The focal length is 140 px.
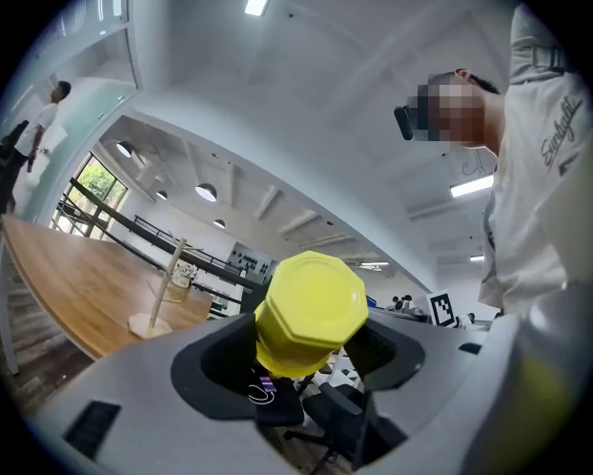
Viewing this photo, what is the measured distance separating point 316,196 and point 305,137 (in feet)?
3.313

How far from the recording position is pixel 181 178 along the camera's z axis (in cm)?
500.6

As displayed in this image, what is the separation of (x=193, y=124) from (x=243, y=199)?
4495 millimetres

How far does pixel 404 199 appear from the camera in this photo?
2.839 metres

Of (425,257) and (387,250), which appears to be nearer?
(387,250)

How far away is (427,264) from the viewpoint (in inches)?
128.91

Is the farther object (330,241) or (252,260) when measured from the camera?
(252,260)

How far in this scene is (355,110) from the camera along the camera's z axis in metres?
1.753

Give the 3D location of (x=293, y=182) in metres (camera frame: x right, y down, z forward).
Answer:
(-0.041, -0.672, 1.695)

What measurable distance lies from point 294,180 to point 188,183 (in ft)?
20.083

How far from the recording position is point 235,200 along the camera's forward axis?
587.0 centimetres

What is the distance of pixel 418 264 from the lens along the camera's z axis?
2936mm

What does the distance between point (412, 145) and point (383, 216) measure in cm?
139.3

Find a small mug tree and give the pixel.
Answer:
(162,297)

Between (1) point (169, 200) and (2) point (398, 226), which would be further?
(1) point (169, 200)

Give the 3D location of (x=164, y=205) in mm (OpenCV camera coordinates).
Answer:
(-6228, -1518, 5306)

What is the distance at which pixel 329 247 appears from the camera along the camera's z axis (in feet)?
21.347

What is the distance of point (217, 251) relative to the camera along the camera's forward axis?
6281 millimetres
